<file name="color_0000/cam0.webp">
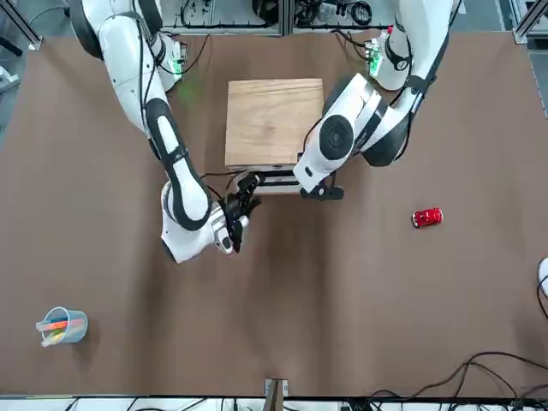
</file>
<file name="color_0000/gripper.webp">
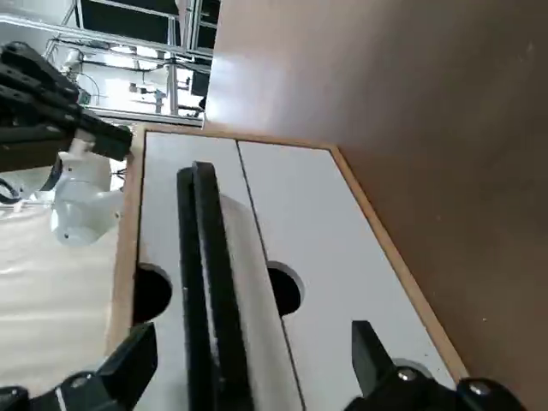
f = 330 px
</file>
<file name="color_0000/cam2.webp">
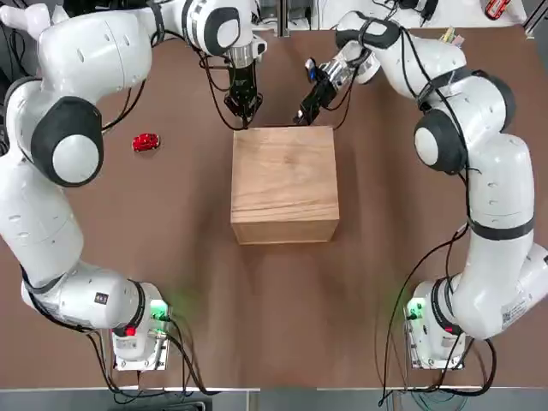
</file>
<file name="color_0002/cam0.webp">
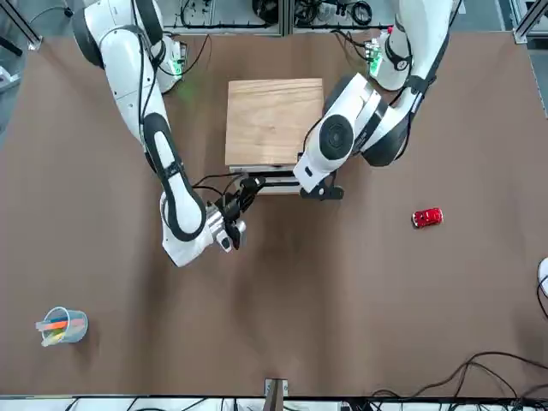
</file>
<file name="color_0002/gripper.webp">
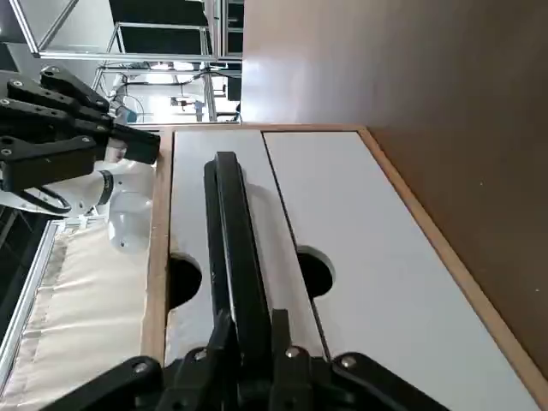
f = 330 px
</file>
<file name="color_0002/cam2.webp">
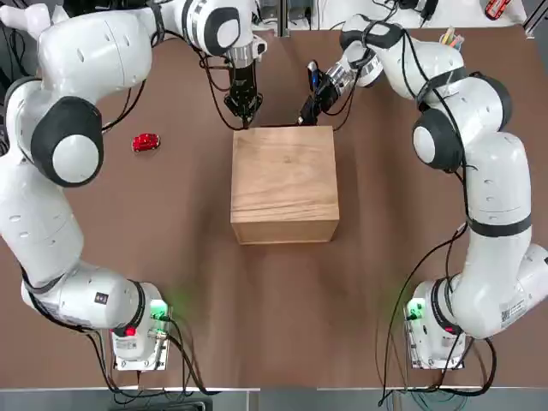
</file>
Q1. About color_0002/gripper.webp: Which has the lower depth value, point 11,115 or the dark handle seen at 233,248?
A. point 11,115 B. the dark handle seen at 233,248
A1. B. the dark handle seen at 233,248

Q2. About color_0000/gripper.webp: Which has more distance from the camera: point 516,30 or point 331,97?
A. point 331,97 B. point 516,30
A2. A. point 331,97

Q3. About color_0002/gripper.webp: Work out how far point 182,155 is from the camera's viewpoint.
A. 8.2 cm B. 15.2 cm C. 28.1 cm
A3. C. 28.1 cm

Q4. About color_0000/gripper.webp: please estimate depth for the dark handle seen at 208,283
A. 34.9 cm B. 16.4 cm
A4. B. 16.4 cm

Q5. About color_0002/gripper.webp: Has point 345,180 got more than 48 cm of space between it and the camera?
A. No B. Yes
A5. A. No

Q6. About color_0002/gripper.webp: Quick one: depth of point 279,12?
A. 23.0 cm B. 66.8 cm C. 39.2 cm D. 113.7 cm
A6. B. 66.8 cm

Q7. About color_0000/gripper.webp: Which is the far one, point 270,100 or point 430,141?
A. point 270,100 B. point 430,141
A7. A. point 270,100

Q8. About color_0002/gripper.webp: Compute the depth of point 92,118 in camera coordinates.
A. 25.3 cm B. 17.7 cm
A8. A. 25.3 cm

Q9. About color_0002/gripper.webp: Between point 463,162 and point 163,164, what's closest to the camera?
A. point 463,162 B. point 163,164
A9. A. point 463,162

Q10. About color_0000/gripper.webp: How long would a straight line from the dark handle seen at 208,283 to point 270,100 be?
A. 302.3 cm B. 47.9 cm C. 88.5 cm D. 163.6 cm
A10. B. 47.9 cm

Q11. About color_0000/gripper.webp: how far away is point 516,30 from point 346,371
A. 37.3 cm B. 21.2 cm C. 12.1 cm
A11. B. 21.2 cm

